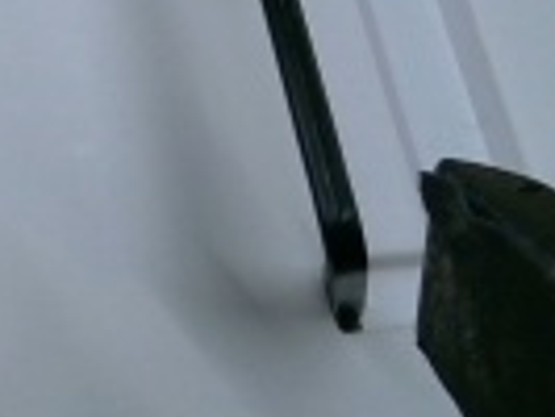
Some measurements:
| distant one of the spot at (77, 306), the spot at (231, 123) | spot at (231, 123) |
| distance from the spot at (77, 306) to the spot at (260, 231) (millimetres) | 44 |
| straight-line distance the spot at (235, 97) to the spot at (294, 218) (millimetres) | 30 |
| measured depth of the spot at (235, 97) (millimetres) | 206 |
